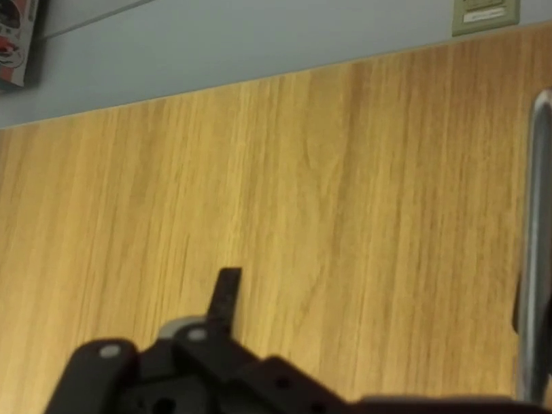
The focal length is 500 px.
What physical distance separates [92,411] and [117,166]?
242mm

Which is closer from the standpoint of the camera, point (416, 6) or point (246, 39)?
point (416, 6)

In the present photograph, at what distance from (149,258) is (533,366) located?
0.202 metres

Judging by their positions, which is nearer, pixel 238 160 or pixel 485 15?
pixel 238 160

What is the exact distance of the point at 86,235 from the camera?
0.320 m

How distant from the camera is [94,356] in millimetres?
105

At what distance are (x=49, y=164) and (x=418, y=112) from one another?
27.5cm

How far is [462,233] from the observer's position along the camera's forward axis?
0.179 m

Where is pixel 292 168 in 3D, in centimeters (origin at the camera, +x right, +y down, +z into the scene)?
(0.8, -1.8, 22.9)

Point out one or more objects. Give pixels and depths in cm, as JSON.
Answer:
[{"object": "wooden cabinet door", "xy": [316, 201], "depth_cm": 21.8}]

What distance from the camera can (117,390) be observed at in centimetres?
9.7

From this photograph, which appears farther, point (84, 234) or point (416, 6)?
point (416, 6)

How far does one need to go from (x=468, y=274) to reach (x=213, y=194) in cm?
13.3

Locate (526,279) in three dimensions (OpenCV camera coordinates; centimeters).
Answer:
(7.5, 2.2, 14.8)

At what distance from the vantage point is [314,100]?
0.752ft

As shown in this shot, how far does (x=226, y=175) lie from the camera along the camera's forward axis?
0.254m

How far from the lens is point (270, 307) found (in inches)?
8.77

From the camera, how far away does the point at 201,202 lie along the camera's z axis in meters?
0.262
